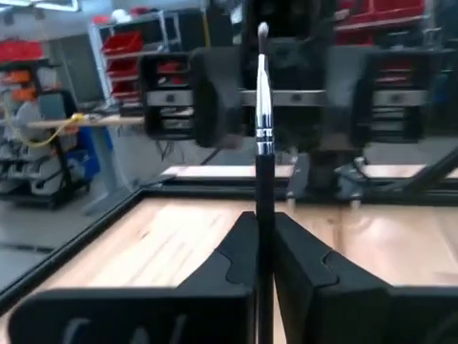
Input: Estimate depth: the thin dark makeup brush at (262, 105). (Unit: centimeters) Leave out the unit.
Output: 9.9
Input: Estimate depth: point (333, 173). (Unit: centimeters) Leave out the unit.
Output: 53.0
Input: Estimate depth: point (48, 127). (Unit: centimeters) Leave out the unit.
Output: 236.6
